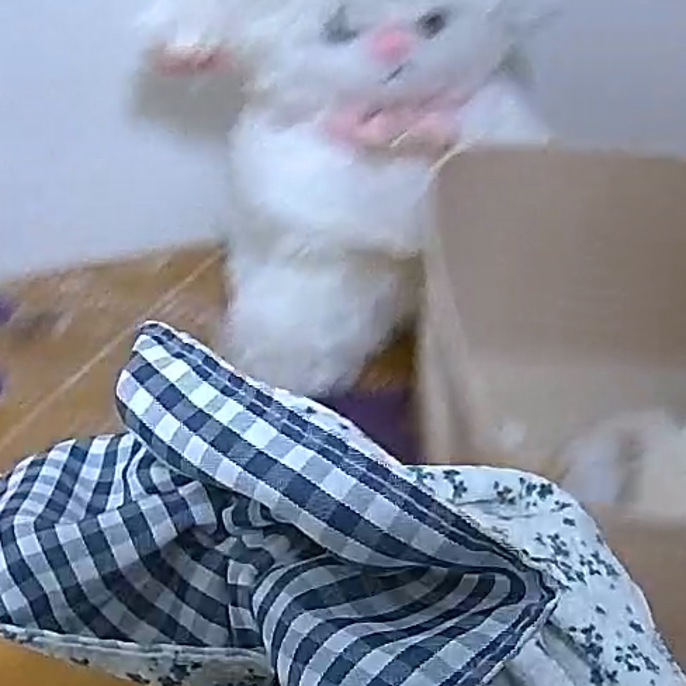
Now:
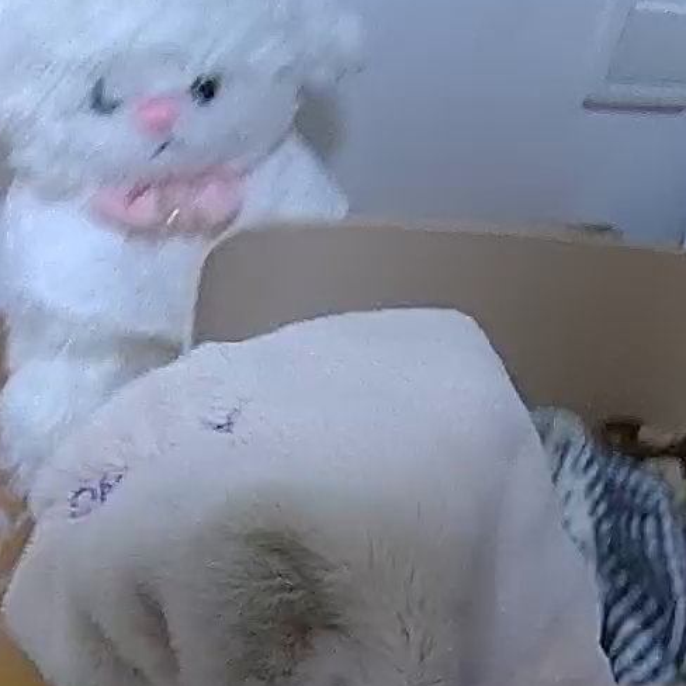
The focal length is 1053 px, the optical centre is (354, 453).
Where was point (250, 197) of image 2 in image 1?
[468, 123]
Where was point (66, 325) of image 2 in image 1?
[302, 235]
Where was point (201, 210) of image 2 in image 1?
[426, 133]
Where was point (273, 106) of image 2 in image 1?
[488, 41]
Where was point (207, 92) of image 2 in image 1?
[434, 25]
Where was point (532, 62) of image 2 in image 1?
out of view
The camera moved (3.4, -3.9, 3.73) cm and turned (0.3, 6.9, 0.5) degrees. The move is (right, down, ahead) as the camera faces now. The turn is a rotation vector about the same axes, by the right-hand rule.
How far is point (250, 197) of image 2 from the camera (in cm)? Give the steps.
Same point in image 1: (468, 123)
Lens distortion: too large to triangulate
Estimated depth ~ 38.8 cm
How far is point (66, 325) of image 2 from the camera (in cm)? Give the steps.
Same point in image 1: (302, 235)
Lens distortion: too large to triangulate
Estimated depth ~ 37.7 cm
